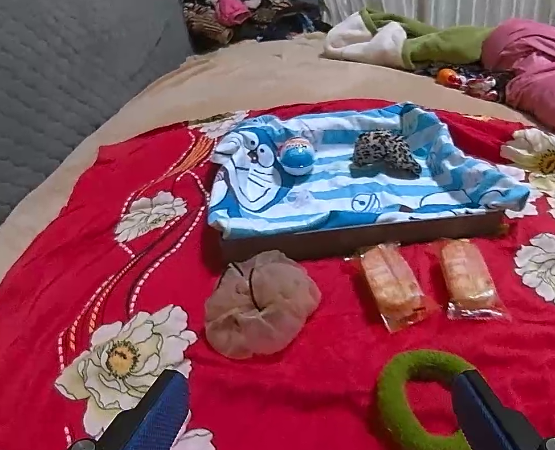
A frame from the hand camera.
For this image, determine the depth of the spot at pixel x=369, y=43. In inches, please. 40.7
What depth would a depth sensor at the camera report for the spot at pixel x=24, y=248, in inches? 16.7
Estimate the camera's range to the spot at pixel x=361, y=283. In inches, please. 12.1
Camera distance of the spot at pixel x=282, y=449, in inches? 7.6
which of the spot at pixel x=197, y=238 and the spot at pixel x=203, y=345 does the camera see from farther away spot at pixel x=197, y=238
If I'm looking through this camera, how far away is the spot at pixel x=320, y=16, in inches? 80.1
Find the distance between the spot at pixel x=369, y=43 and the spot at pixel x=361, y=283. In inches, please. 39.6
